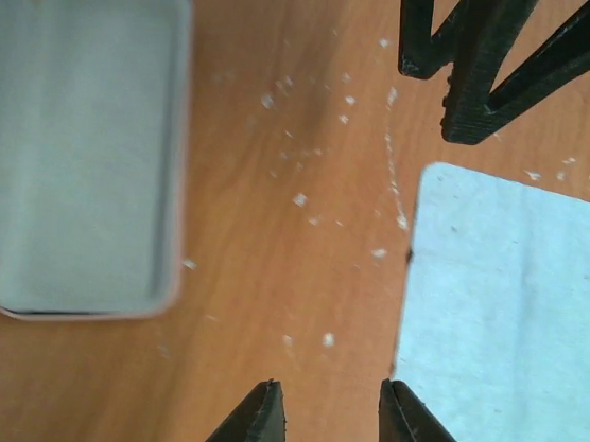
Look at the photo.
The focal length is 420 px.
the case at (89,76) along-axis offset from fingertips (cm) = 14
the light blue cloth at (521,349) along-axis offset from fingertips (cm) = 9
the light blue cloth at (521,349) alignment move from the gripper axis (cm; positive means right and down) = (9, 6)
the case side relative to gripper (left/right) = left
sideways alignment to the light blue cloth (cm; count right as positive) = 9
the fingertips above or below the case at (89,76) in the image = below
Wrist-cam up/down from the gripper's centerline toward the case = up
